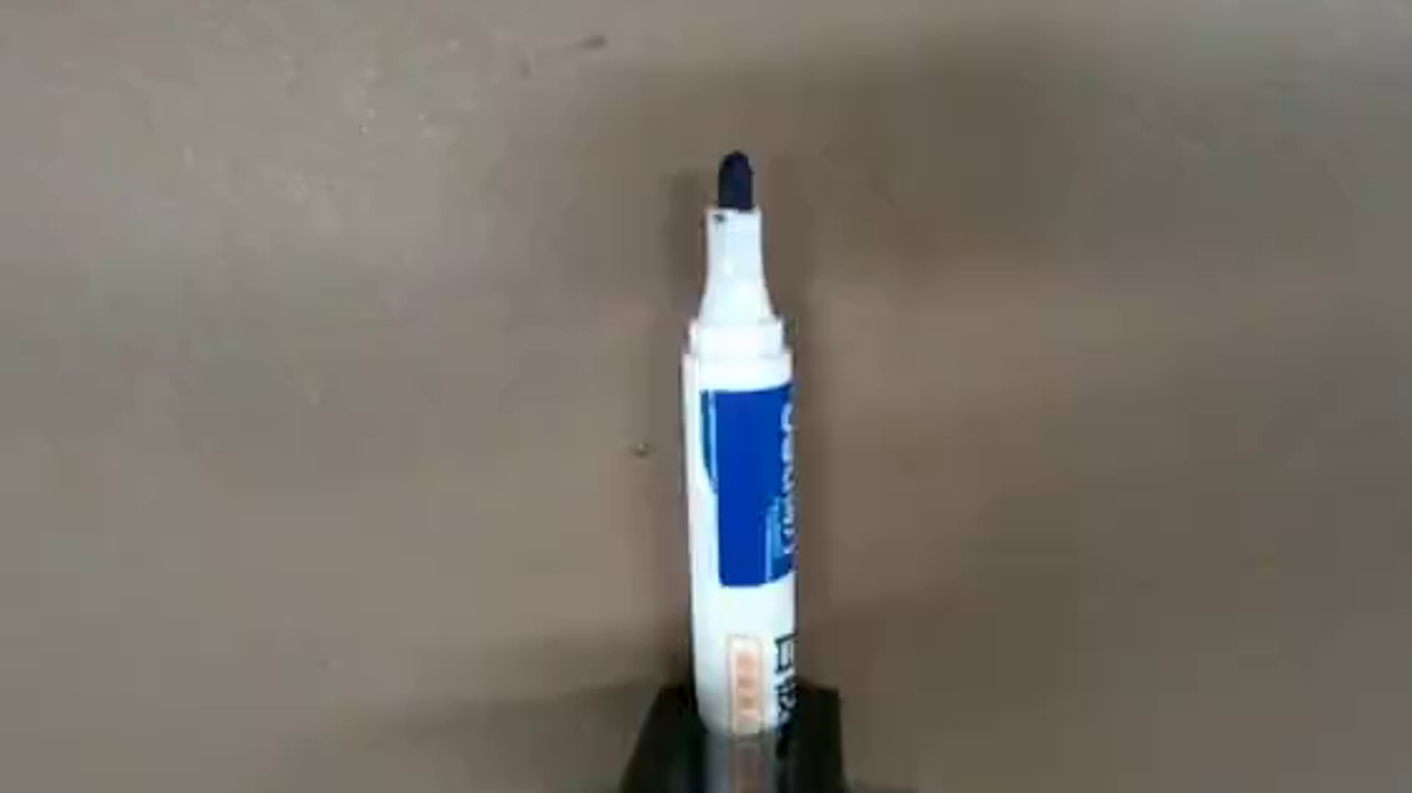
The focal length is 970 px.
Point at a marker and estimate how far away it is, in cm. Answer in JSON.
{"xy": [734, 362], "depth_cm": 12.1}
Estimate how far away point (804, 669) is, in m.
0.153
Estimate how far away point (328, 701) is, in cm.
15.2
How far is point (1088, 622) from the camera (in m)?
0.152
